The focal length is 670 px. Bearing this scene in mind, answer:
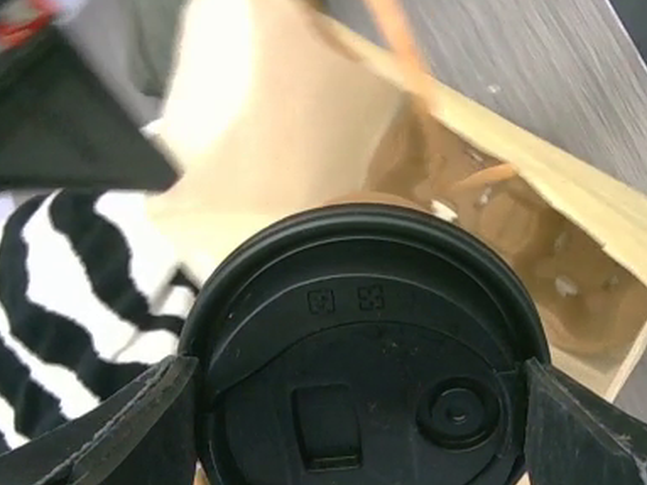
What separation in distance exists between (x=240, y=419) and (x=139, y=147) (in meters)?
0.160

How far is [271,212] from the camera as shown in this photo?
11.76 inches

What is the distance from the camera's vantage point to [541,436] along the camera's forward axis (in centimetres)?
12.5

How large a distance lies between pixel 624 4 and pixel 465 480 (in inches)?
16.15

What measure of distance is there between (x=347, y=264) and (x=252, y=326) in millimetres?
23

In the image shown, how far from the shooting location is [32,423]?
558mm

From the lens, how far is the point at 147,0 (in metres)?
0.665

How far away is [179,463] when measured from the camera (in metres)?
0.126

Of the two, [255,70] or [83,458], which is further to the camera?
[255,70]

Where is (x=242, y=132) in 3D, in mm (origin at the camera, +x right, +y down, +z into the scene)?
(-34, -47, 294)

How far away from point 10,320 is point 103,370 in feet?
0.384

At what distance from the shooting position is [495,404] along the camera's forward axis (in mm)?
138

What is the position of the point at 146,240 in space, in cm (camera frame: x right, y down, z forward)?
(-14.7, 0.0, 56.9)

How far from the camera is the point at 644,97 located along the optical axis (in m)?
0.437

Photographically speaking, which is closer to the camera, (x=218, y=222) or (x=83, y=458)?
(x=83, y=458)

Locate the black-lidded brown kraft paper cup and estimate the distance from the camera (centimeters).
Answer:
[364, 392], 13.9 centimeters

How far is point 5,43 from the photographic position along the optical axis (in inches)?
8.51

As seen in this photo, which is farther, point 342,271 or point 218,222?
point 218,222
